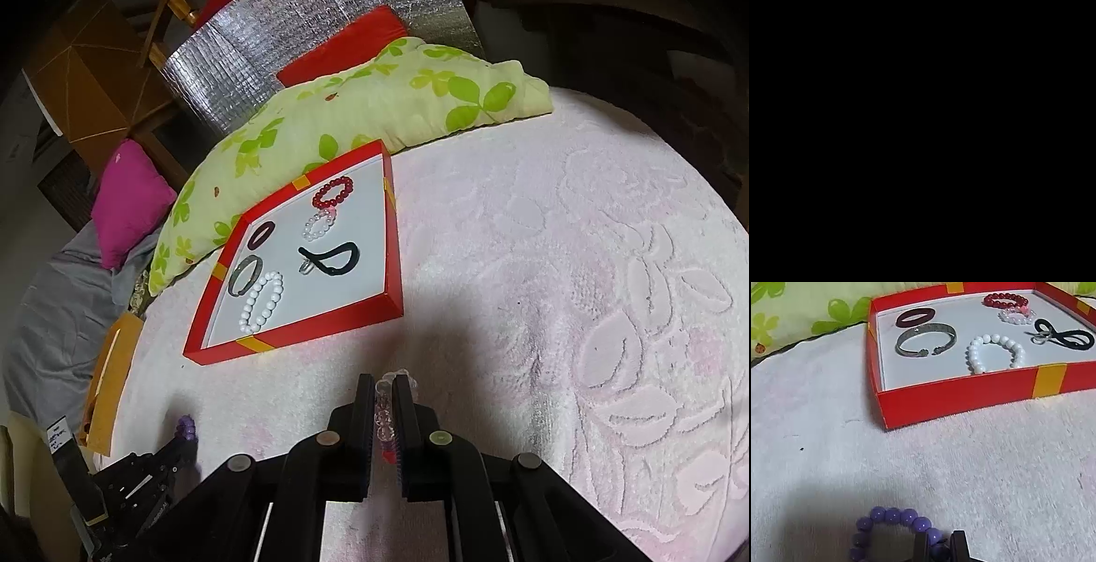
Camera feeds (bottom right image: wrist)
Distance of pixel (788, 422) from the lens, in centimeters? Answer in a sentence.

The depth of pixel (788, 422) is 23.3 cm.

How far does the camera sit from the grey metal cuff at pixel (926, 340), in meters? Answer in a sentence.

From where the picture was taken, the grey metal cuff at pixel (926, 340) is about 0.292 m away.

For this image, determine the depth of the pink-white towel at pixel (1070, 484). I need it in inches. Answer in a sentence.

The pink-white towel at pixel (1070, 484) appears at a camera distance of 5.6 in.

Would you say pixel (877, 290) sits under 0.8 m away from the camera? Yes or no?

Yes.

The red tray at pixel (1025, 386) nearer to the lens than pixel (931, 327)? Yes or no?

Yes.

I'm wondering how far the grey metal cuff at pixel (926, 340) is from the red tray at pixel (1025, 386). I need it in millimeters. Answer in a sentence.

The vector from the red tray at pixel (1025, 386) to the grey metal cuff at pixel (926, 340) has a length of 138 mm.

